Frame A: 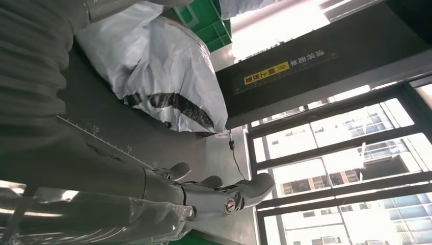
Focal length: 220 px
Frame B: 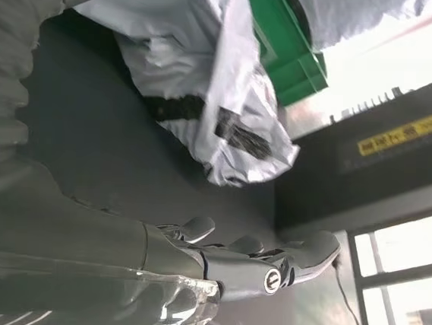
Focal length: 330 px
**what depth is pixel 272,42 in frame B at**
Roughly 24.1 inches.

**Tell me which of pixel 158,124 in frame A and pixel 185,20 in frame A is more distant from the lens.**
The more distant is pixel 185,20 in frame A.

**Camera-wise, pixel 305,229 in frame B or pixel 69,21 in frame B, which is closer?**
pixel 69,21 in frame B

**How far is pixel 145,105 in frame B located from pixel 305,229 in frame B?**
Looks like 9.1 inches.

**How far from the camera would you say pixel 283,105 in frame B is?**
It's about 26.4 inches away.

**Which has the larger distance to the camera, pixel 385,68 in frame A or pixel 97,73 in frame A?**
Pixel 385,68 in frame A.

